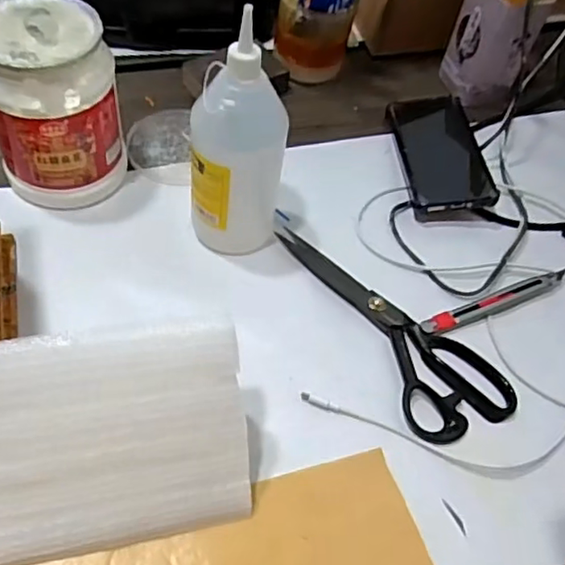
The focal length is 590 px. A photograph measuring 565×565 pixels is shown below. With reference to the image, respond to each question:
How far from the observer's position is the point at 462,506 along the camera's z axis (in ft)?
1.399

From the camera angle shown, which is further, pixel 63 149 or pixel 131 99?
pixel 131 99

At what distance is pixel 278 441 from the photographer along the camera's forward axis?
43.8cm

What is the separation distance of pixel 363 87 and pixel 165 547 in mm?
548

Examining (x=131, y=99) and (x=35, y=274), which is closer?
(x=35, y=274)

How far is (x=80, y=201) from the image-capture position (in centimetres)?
55.5

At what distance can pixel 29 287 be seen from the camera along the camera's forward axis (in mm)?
500

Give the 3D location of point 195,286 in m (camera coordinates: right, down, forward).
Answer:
(-0.077, 0.005, 0.524)

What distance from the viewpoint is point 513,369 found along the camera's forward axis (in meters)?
0.505

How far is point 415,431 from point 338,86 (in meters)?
0.422

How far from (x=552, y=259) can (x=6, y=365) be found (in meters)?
0.483

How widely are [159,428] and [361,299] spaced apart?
0.225 meters

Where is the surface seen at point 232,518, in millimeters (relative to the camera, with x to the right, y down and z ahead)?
(-35, 164, 393)

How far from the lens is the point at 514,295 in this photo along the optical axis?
1.782 feet

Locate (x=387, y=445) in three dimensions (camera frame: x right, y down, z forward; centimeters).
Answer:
(7.9, 12.5, 44.6)

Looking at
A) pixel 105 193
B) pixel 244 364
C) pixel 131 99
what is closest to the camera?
pixel 244 364

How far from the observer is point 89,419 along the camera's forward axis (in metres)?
0.351

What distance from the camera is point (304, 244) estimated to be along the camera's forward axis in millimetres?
562

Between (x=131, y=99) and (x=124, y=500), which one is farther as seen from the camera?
(x=131, y=99)

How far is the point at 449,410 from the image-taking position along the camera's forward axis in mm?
465

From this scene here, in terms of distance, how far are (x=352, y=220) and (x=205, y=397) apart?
0.914 ft

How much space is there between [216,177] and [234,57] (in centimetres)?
8.7

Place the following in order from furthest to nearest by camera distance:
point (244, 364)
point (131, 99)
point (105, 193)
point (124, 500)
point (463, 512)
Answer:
point (131, 99) > point (105, 193) > point (244, 364) > point (463, 512) > point (124, 500)
